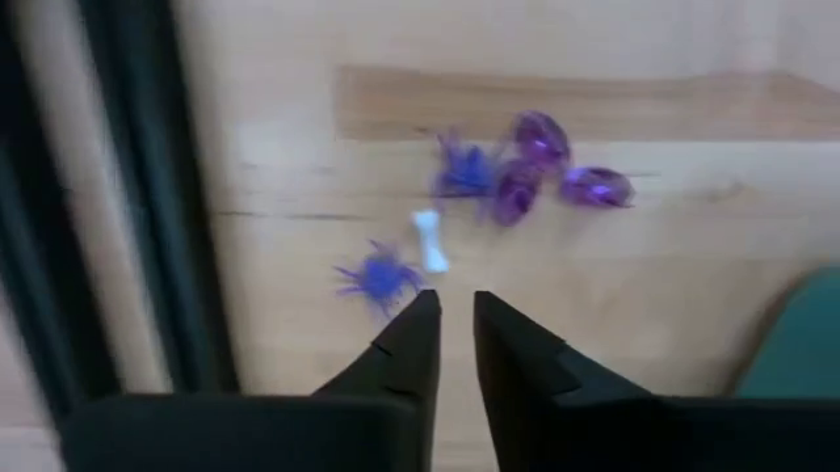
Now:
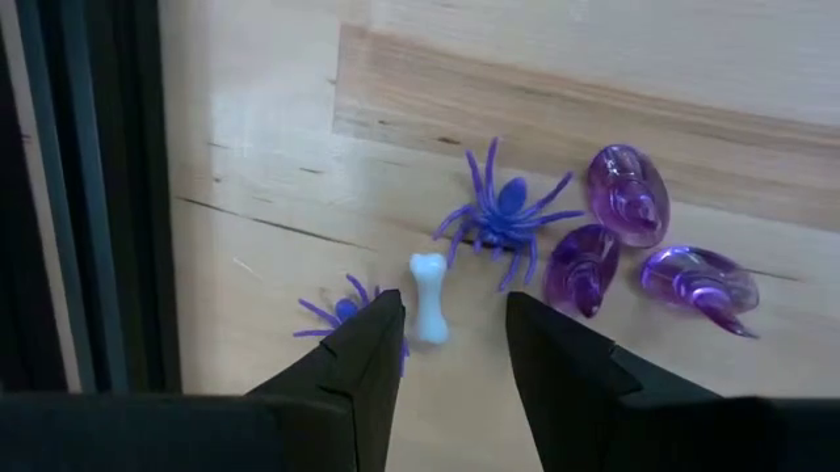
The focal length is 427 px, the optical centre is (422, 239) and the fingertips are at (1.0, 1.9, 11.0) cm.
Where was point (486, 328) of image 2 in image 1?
[472, 254]
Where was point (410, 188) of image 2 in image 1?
[401, 167]
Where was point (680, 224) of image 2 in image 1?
[579, 155]
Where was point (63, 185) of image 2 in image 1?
[145, 227]
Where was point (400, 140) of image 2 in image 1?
[388, 136]
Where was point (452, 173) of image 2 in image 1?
[429, 151]
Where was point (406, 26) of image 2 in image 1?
[377, 59]
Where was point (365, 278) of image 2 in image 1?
[379, 239]
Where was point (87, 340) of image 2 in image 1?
[172, 338]
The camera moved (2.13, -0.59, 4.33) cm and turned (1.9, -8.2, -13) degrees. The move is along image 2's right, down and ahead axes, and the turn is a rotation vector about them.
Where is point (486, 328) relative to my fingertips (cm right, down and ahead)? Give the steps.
Match in image 1: (472, 254)
Lens distortion: small
With the camera's turn undone = (472, 254) rotated by (-1.9, 8.2, 13) degrees = (529, 287)
Disparity in x = 529 - 486 = 43 px
Pixels from centre = 529 - 422 = 107 px
Depth = (focal length · move right - pixels from centre · move ahead) / disparity = (427 · 2.13 - 107 · 4.33) / 43 = (909.51 - 463.31) / 43 = 446.2 / 43 = 10.4 cm
Right of the camera = (x - centre x) · depth / focal length = (486 - 422) · 10.4 / 427 = 1.6 cm
Down from the camera = (y - centre y) · depth / focal length = (328 - 239) · 10.4 / 427 = 2.2 cm
From the fingertips = (right, down, depth) - fingertips = (1.6, 2.2, 10.4) - (1.0, 1.9, 11.0) = (0.6, 0.3, -0.6) cm
Would closing now pinch that exact spot? yes
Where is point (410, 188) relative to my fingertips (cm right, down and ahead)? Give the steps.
Match in image 1: (401, 167)
Lens distortion: small
With the camera's turn undone = (401, 167) rotated by (-1.9, 8.2, 13) degrees = (477, 185)
Disparity in x = 477 - 410 = 67 px
Pixels from centre = 477 - 422 = 55 px
Depth = (focal length · move right - pixels from centre · move ahead) / disparity = (427 · 2.13 - 55 · 4.33) / 67 = (909.51 - 238.15) / 67 = 671.36 / 67 = 10.0 cm
Right of the camera = (x - centre x) · depth / focal length = (410 - 422) · 10.0 / 427 = -0.3 cm
Down from the camera = (y - centre y) · depth / focal length = (188 - 239) · 10.0 / 427 = -1.2 cm
From the fingertips = (right, down, depth) - fingertips = (-0.3, -1.2, 10.0) - (1.0, 1.9, 11.0) = (-1.3, -3.1, -1.0) cm
Would closing now pinch that exact spot? no
